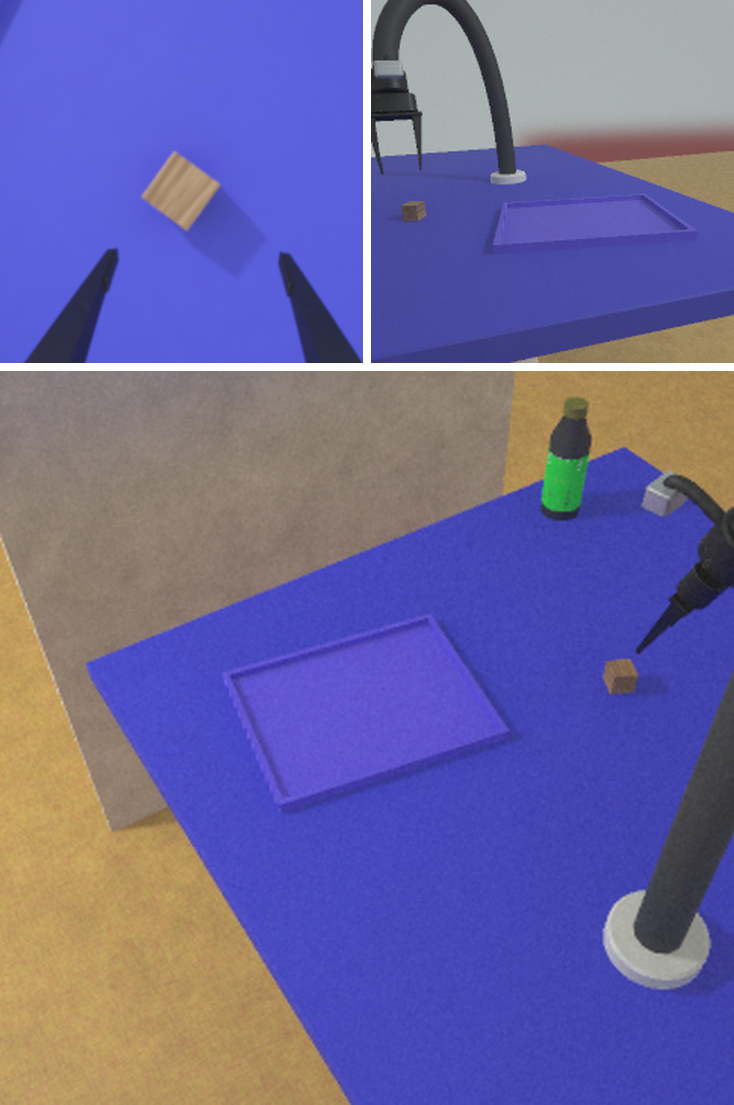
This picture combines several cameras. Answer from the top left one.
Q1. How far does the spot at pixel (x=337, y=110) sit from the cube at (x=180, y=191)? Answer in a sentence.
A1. My estimate is 10 centimetres.

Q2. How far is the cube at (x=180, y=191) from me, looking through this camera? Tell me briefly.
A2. Around 20 centimetres.

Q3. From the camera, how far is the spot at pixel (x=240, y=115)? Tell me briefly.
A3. Somewhere near 23 centimetres.

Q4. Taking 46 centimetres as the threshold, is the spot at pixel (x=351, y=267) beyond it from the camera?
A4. no

